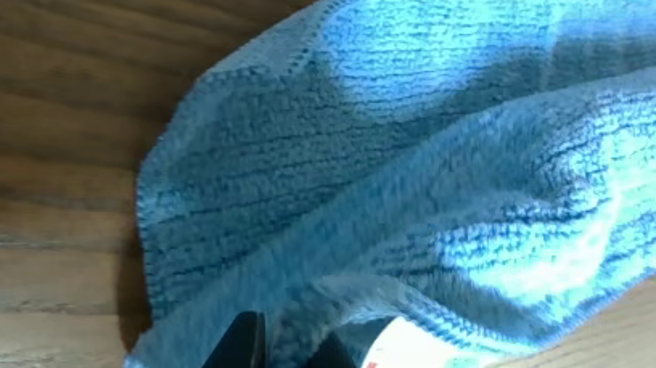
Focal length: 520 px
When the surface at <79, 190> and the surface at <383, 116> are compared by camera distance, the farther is the surface at <383, 116>.
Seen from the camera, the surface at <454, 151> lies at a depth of 6.2 in.
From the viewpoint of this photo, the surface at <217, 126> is 4.9 in away.
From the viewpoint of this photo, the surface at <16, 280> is 4.2 in away.
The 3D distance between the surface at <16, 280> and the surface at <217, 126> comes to 2.2 in.
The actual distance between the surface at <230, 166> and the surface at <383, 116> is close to 2.0 in.
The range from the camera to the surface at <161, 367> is 4.6 in.
